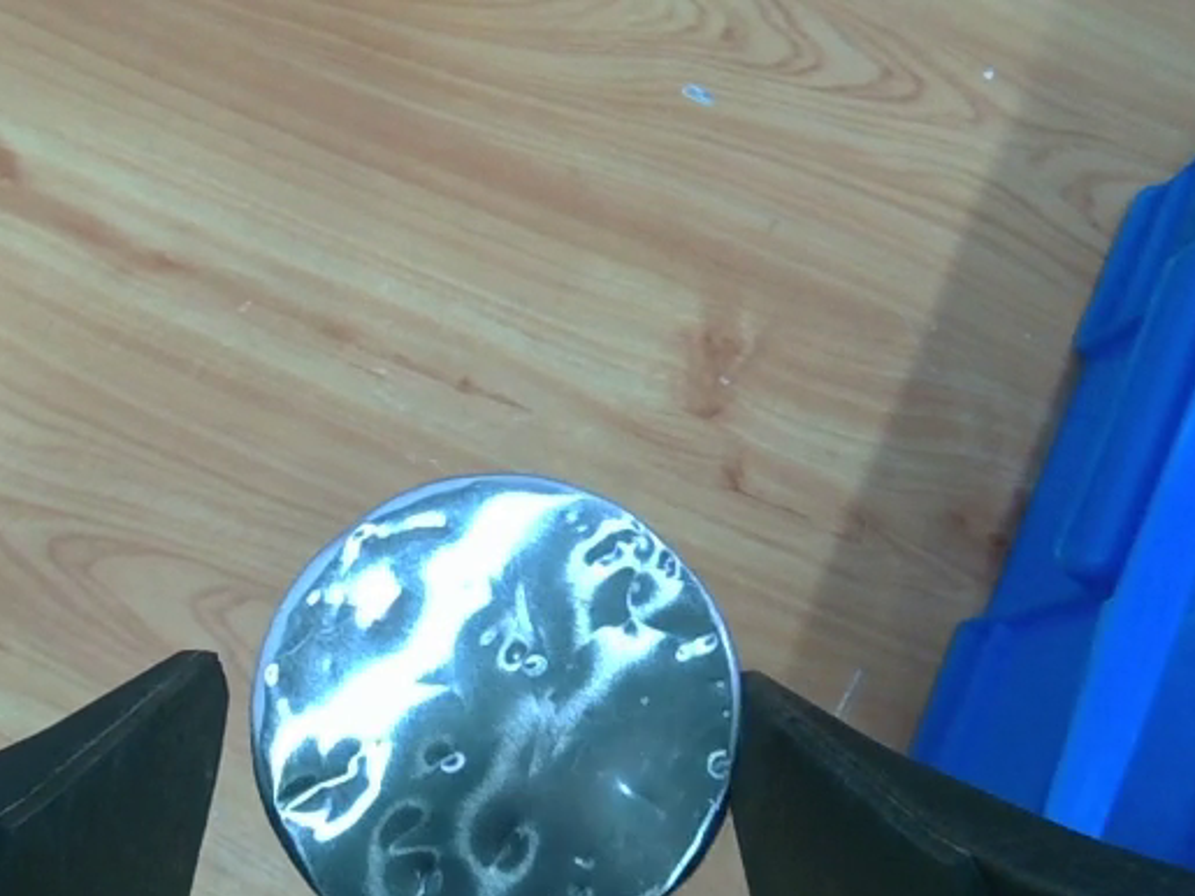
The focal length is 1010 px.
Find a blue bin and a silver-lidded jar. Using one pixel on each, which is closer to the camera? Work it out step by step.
Blue bin: at (1189, 683), depth ~ 25.4 cm
Silver-lidded jar: at (500, 695), depth ~ 11.4 cm
Depths: 11.4 < 25.4
Answer: silver-lidded jar
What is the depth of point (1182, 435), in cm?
18.2
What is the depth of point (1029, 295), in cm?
27.3
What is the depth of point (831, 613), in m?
0.26
